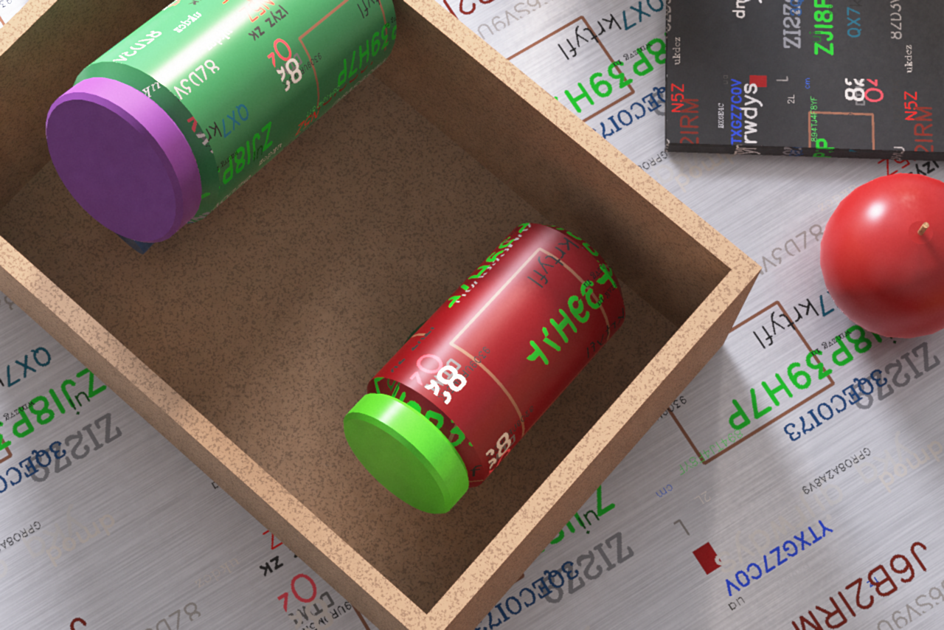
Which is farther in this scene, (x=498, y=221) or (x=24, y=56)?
(x=498, y=221)

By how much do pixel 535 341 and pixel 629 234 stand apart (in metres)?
0.072

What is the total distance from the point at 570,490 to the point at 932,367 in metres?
0.215

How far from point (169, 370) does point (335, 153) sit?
0.419 ft

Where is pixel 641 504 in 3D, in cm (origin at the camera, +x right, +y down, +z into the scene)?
(7.6, 8.4, 89.2)

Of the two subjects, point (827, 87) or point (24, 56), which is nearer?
point (24, 56)

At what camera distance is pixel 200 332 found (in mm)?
908

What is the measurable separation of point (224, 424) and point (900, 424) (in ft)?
1.000

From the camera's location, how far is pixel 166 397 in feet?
2.559

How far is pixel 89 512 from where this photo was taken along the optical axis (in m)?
0.889

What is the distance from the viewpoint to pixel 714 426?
0.901 metres

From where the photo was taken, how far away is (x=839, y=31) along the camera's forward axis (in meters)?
0.943

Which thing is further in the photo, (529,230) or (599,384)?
(599,384)

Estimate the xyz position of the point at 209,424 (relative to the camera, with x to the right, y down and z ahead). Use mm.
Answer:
(-102, 43, 777)

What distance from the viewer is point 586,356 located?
0.840 meters

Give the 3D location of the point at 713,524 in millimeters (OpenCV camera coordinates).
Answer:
(108, 93, 889)

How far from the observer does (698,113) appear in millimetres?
932

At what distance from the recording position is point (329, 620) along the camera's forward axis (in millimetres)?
877

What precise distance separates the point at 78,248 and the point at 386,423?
0.206 metres

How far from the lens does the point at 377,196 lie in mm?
926

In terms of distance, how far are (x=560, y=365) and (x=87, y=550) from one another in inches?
9.08
